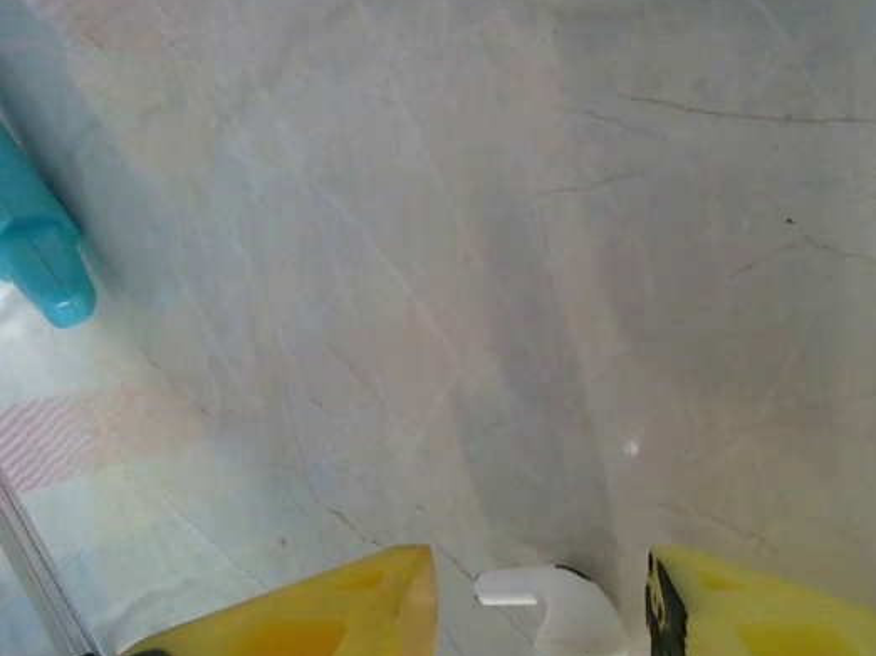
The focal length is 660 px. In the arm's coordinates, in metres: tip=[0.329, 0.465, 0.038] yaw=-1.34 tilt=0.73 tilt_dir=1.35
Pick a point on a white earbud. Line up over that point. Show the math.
White earbud: pixel (579, 646)
Spot straight below the gripper: (616, 528)
Offset right in the image ≈ -0.001 m
Offset up in the image ≈ -0.016 m
Image right, in the arm's axes = (cos(yaw), sin(yaw)) = (cos(-1.34), sin(-1.34)) = (0.229, -0.973)
Image up, in the arm's axes = (-sin(yaw), cos(yaw)) = (0.973, 0.229)
Move = offset right * image right + offset up * image up = -0.001 * (0.229, -0.973) + (-0.016) * (0.973, 0.229) = (-0.016, -0.003) m
Goal = tip + move = (0.329, 0.465) + (-0.016, -0.003) = (0.313, 0.462) m
Distance to move = sqrt((-0.016)^2 + (-0.003)^2) = 0.016 m
Lined up before moving (within 0.02 m)? 0.016 < 0.02, so yes
